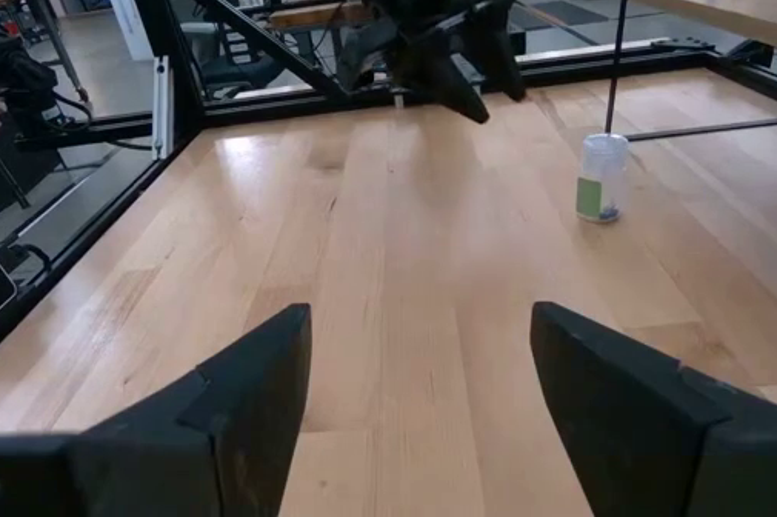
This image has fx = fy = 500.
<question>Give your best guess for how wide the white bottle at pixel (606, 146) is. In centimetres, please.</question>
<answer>roughly 3.4 centimetres</answer>
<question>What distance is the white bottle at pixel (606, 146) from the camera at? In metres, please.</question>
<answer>roughly 0.362 metres</answer>
